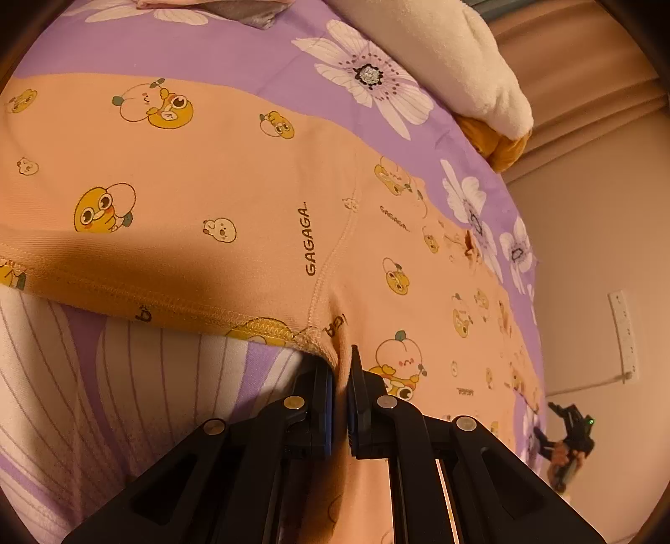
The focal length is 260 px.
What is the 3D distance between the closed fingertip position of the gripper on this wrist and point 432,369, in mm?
74

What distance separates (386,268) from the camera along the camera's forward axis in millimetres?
159

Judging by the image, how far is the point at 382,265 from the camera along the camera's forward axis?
0.157m

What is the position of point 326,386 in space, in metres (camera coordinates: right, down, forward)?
(-0.003, 0.035, 0.087)

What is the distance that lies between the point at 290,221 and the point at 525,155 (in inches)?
63.94

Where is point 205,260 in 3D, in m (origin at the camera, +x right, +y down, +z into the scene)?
(-0.045, -0.009, 0.082)

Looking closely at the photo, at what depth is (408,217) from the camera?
8.03 inches

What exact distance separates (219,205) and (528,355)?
588 mm

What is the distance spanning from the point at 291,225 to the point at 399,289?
0.272 feet

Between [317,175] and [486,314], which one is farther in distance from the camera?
[486,314]

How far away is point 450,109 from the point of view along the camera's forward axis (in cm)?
37.2

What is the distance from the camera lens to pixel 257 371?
0.288ft

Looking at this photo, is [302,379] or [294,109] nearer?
[302,379]

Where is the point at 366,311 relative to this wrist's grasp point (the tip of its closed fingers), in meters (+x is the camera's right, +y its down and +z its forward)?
(0.016, -0.022, 0.003)

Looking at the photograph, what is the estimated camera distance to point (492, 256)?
404 mm

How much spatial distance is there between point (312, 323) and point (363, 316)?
0.114 ft

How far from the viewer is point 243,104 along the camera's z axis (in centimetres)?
12.1

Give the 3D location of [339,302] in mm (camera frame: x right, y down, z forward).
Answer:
(2, 7, 120)

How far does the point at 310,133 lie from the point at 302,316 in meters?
0.125

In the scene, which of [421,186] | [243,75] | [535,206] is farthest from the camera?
[535,206]

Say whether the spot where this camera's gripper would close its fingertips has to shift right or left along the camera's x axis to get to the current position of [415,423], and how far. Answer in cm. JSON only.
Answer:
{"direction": "right", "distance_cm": 2.4}

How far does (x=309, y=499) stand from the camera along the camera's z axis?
0.077m

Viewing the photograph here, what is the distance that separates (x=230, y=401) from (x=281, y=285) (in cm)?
4.9

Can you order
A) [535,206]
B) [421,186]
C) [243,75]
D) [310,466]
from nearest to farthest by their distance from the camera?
1. [310,466]
2. [243,75]
3. [421,186]
4. [535,206]

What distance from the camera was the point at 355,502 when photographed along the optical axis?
0.289ft

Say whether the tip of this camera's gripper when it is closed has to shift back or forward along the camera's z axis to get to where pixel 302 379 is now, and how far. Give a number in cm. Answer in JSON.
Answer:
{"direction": "back", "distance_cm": 3.9}
